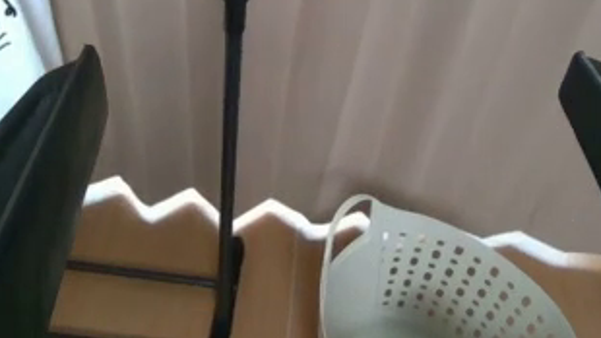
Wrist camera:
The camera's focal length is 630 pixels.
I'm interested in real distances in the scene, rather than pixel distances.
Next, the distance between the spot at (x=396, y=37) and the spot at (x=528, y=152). Around 0.41 meters, point to point.
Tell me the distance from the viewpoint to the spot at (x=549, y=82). About 1.16 meters.
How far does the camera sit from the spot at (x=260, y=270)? 1.45 meters.
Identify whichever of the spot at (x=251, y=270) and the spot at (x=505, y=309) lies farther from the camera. The farther one is the spot at (x=251, y=270).
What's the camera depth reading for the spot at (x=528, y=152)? Roughly 1.31 meters.
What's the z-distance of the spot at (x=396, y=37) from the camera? 1.10 meters from the camera.
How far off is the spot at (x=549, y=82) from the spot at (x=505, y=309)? Looks like 0.42 meters.
